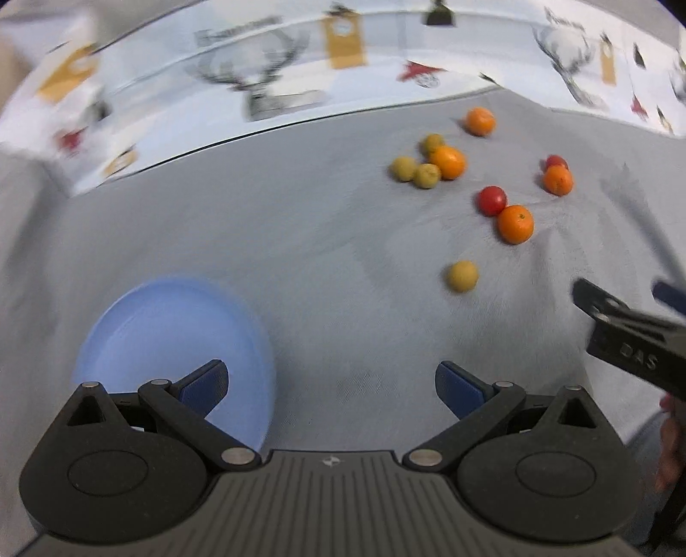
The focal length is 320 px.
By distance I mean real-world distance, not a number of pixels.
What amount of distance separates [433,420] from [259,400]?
0.127 m

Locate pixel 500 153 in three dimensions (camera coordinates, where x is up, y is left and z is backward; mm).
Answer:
(162, -202, -326)

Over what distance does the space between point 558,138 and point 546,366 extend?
0.329 metres

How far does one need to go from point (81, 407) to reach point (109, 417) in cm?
1.6

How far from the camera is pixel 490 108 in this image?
1.161ft

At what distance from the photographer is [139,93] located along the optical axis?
37.5cm

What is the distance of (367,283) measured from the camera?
26.7cm

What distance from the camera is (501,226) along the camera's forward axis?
272mm

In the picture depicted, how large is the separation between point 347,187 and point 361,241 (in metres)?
0.069

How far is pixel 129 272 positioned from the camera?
0.287 metres

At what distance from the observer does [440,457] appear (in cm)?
5.9

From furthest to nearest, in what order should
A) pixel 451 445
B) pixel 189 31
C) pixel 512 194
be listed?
pixel 189 31, pixel 512 194, pixel 451 445

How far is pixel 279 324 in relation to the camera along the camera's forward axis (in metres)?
0.256

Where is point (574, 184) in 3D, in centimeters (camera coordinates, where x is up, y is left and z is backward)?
(12.9, -30.1, -30.2)

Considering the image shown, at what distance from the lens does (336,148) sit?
344 millimetres

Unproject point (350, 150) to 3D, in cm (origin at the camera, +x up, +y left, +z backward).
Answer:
(15.5, -1.8, -34.0)

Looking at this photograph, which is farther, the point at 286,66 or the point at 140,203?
the point at 286,66

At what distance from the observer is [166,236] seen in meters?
0.306

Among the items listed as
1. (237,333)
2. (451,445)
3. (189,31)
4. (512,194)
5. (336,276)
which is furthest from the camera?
(189,31)

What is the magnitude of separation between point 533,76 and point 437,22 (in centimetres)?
20.9

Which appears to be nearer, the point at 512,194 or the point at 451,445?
the point at 451,445

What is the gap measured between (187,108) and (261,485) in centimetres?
52.5
